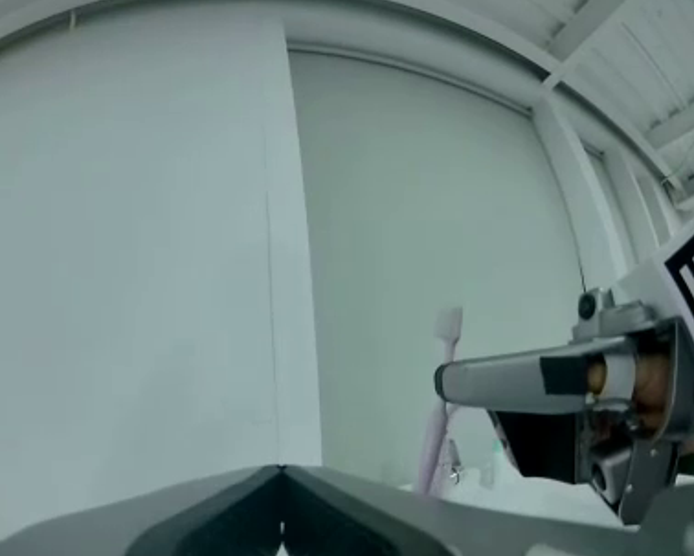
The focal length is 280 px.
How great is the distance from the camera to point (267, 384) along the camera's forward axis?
0.540m

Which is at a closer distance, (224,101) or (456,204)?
(224,101)

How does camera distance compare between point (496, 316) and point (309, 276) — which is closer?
point (309, 276)

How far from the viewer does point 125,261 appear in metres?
0.521

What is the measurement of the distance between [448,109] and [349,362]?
1405 mm

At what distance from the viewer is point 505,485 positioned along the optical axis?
570mm

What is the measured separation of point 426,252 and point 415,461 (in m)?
0.712

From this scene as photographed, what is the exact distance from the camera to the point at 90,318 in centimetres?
45.2

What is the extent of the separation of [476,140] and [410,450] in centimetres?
146.3

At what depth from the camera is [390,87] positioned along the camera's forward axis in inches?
51.60

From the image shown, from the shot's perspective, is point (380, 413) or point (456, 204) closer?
point (380, 413)

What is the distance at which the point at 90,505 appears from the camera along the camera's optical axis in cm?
30.5

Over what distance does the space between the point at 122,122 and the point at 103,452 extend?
92.5cm

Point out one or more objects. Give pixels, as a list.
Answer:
- toothbrush (434, 443)

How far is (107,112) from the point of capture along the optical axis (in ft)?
2.081

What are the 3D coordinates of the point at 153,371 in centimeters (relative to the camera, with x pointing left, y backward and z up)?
(40.4, -46.5, -18.7)

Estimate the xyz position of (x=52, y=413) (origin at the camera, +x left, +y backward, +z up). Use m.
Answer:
(0.647, -0.346, -0.277)

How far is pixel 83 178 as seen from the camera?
0.547 meters
